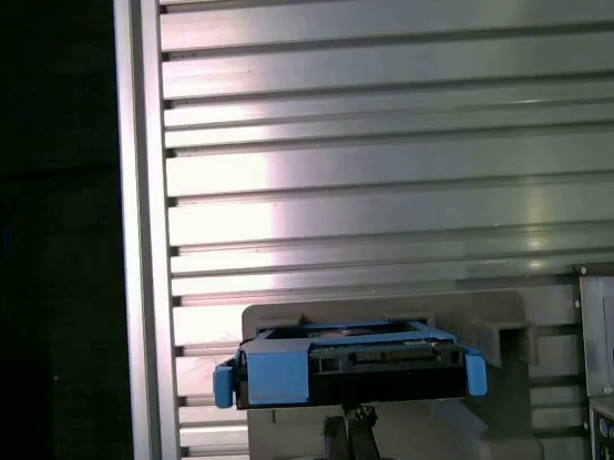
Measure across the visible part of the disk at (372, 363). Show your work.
Real span ~ 11.4 cm
Opposite edges: (216, 367), (485, 361)
Span in the image = sqrt((485 - 216)**2 + (367 - 361)**2) = 269 px
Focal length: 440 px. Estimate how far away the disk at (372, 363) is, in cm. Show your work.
Depth = focal length * real span / span in the image = 440 * 11.4 / 269 = 18.6 cm
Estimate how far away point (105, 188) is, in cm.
114.2
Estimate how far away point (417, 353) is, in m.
0.192
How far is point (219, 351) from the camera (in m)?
0.346
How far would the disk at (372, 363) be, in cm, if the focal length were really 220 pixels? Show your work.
Depth = focal length * real span / span in the image = 220 * 11.4 / 269 = 9.3 cm
